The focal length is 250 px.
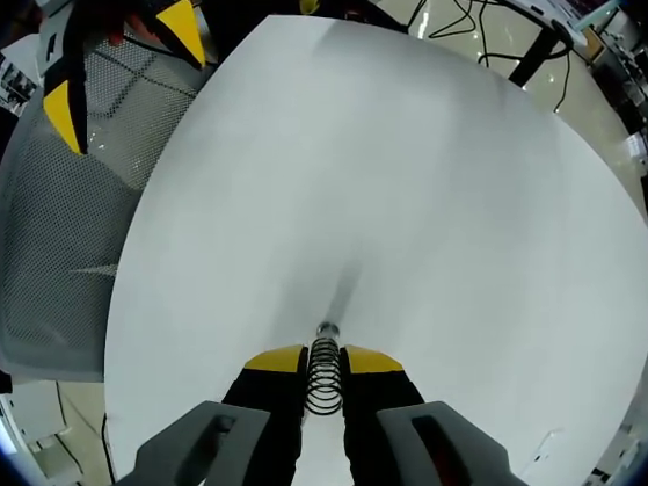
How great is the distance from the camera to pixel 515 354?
0.542 feet

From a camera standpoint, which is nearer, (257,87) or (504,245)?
(504,245)

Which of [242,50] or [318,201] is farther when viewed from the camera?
[242,50]

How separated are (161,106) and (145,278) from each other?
0.686 ft

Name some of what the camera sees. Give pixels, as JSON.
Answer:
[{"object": "spring", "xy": [324, 382]}]

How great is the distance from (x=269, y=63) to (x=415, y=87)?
0.544ft

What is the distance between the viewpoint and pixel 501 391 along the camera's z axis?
0.16 meters

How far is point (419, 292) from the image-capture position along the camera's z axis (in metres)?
0.18

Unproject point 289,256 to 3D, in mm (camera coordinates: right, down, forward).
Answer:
(-27, 11, 187)

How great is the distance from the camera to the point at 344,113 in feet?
0.68

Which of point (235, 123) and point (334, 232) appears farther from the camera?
point (235, 123)

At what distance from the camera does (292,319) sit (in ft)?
0.59

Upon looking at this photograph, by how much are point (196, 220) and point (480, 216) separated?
252 mm

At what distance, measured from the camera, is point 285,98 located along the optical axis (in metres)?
0.21

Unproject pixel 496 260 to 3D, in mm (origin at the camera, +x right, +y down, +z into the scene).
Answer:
(155, 16, 180)

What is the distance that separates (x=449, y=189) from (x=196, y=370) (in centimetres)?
27.3

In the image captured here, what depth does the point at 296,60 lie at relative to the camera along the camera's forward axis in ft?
0.73

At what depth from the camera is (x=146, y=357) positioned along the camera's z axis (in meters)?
0.18
